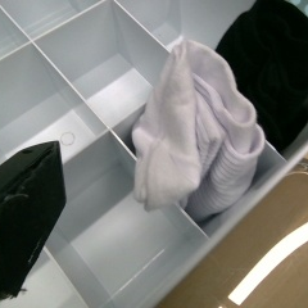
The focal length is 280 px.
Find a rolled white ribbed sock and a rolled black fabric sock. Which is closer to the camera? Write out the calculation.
Rolled white ribbed sock: at (197, 145), depth ≈ 13.6 cm
Rolled black fabric sock: at (274, 58), depth ≈ 16.1 cm
Compare the depths: 13.6 < 16.1
Answer: rolled white ribbed sock
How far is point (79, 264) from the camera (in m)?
0.175
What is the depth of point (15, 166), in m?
0.073
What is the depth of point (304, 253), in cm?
18.9
